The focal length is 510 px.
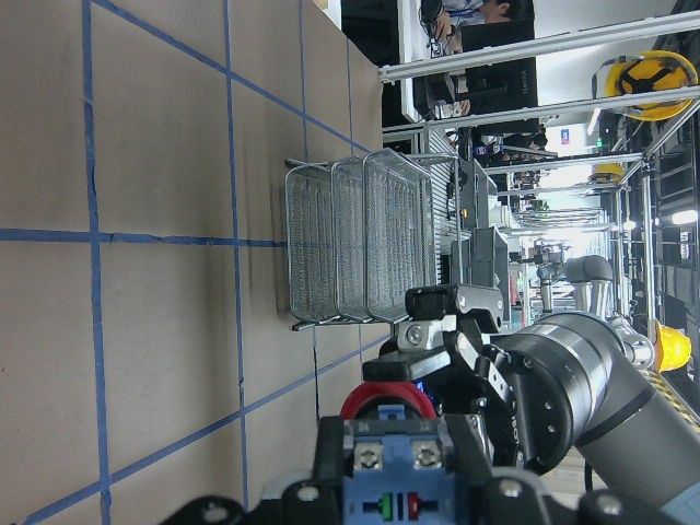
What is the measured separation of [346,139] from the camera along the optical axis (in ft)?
3.68

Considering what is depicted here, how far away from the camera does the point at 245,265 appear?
28.84 inches

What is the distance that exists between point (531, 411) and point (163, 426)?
0.44 m

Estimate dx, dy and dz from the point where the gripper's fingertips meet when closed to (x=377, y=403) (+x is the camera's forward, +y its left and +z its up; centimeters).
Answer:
(1.2, 0.4, 1.0)

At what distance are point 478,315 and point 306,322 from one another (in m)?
0.61

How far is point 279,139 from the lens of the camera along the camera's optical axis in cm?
83.9

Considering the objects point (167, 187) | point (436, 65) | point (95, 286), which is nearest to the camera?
point (95, 286)

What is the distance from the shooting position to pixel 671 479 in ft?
1.10

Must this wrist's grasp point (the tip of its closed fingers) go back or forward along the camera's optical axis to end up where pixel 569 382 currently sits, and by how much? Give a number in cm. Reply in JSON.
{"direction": "forward", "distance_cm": 11.1}

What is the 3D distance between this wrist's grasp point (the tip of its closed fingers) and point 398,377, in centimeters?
2.5

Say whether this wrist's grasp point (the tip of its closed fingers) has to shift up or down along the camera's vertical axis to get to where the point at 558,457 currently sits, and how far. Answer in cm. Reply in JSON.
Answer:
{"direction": "down", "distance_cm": 4.1}

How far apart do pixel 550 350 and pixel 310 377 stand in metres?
0.67

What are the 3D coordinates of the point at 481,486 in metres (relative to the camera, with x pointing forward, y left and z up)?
(0.106, -0.027, -0.046)

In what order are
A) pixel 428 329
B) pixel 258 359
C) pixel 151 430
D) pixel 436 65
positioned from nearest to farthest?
pixel 428 329 → pixel 151 430 → pixel 258 359 → pixel 436 65

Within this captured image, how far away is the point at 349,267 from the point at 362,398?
25.53 inches

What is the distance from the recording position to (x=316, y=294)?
2.778ft

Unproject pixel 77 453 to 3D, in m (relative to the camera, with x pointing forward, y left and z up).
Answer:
(0.465, 0.254, -0.174)

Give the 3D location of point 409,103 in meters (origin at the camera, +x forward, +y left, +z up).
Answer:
(1.823, -0.203, 0.579)

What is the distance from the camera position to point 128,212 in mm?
533

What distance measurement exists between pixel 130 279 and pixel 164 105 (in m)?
0.21

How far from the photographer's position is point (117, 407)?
1.677 ft

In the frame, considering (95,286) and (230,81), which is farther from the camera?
(230,81)

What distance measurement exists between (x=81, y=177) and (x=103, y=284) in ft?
0.34

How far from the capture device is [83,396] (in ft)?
1.56

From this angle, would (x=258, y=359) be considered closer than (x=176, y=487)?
No

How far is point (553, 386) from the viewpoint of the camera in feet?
0.86
